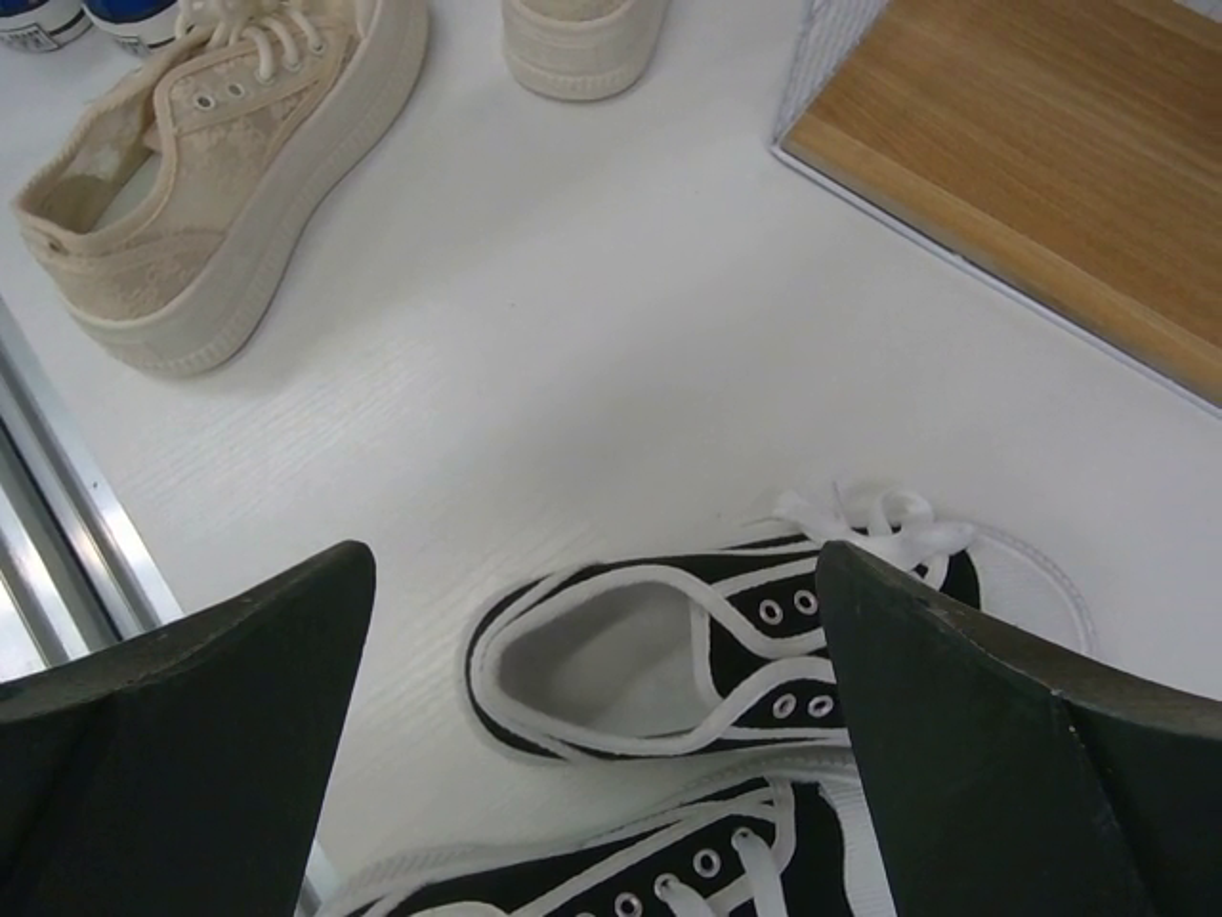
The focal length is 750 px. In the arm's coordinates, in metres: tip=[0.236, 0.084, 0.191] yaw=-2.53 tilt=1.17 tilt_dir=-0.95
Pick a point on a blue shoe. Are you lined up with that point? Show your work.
Blue shoe: pixel (142, 39)
Where the gripper would land if lowered straight down: (603, 637)
Error right in the image ≈ -0.250 m
Error up in the image ≈ 0.312 m
Image right, in the arm's axes = (cos(yaw), sin(yaw)) = (cos(-2.53), sin(-2.53)) = (-0.819, -0.574)
Image up, in the arm's axes = (-sin(yaw), cos(yaw)) = (0.574, -0.819)
Move = error right × image right + error up × image up = -0.250 × (-0.819, -0.574) + 0.312 × (0.574, -0.819) = (0.384, -0.112) m
New position = tip + move = (0.236, 0.084) + (0.384, -0.112) = (0.620, -0.028) m
Length of the move = √(0.384² + (-0.112)²) = 0.400 m
Lined up (within 0.02 m)? 0.400 ≥ 0.02, so no
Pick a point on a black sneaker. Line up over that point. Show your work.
Black sneaker: pixel (770, 839)
Where the gripper would land if lowered straight down: (603, 637)
Error right in the image ≈ 0.056 m
Error up in the image ≈ -0.071 m
Image right, in the arm's axes = (cos(yaw), sin(yaw)) = (cos(-2.53), sin(-2.53)) = (-0.819, -0.574)
Image up, in the arm's axes = (-sin(yaw), cos(yaw)) = (0.574, -0.819)
Move = error right × image right + error up × image up = 0.056 × (-0.819, -0.574) + (-0.071) × (0.574, -0.819) = (-0.087, 0.026) m
New position = tip + move = (0.236, 0.084) + (-0.087, 0.026) = (0.149, 0.110) m
Length of the move = √((-0.087)² + 0.026²) = 0.091 m
Already lined up (within 0.02 m)? 0.091 ≥ 0.02, so no
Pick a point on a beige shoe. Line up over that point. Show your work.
Beige shoe: pixel (569, 48)
Where the gripper would land if lowered straight down: (603, 637)
Error right in the image ≈ -0.018 m
Error up in the image ≈ 0.285 m
Image right, in the arm's axes = (cos(yaw), sin(yaw)) = (cos(-2.53), sin(-2.53)) = (-0.819, -0.574)
Image up, in the arm's axes = (-sin(yaw), cos(yaw)) = (0.574, -0.819)
Move = error right × image right + error up × image up = -0.018 × (-0.819, -0.574) + 0.285 × (0.574, -0.819) = (0.178, -0.223) m
New position = tip + move = (0.236, 0.084) + (0.178, -0.223) = (0.414, -0.139) m
Length of the move = √(0.178² + (-0.223)²) = 0.285 m
Already lined up (within 0.02 m)? 0.285 ≥ 0.02, so no
